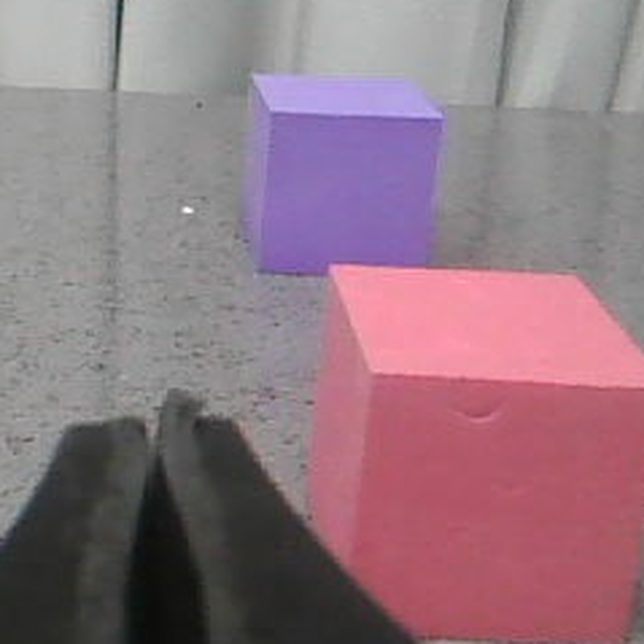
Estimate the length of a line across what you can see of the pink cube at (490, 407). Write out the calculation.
Real size ≈ 8.1 cm
Edge pixels: (477, 637), (499, 274)
Size in pixels = sqrt((499 - 477)^2 + (637 - 274)^2) = 364 px
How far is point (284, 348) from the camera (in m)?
0.411
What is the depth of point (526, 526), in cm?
26.9
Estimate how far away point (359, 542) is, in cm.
27.3
